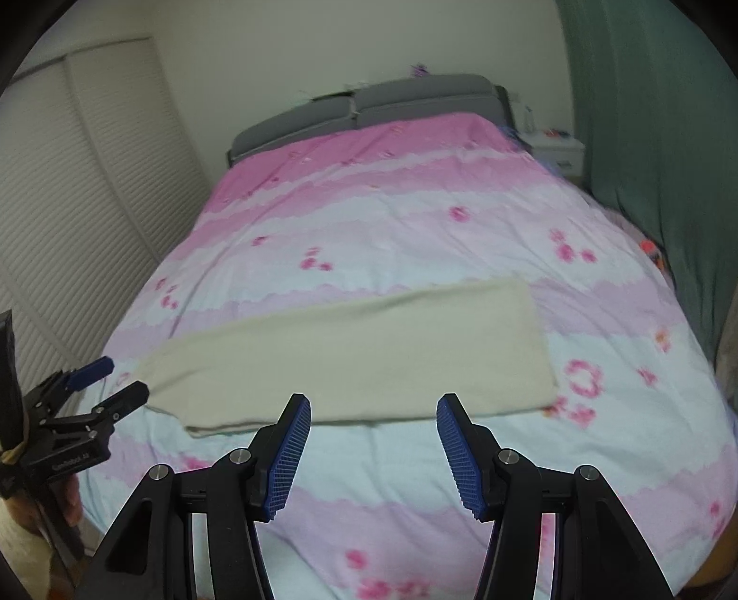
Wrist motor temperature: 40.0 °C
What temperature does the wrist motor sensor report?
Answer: 40.0 °C
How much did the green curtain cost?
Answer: Can't tell from the photo.
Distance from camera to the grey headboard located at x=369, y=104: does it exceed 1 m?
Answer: Yes.
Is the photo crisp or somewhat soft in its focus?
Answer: The photo looks somewhat soft and blurry, especially toward the back of the room.
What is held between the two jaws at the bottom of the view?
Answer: Nothing; they're empty.
